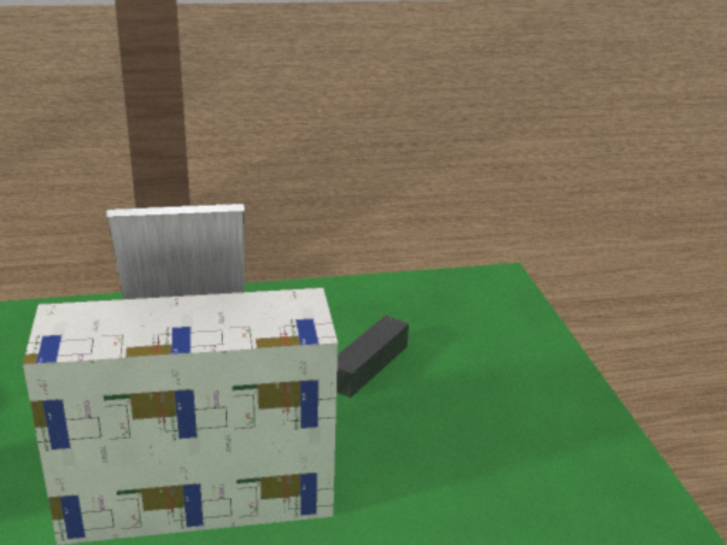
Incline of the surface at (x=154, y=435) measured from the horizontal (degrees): 90
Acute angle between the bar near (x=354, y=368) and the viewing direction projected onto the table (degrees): 32
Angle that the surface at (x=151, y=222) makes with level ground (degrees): 68
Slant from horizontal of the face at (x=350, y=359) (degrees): 0
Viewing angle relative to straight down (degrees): 60
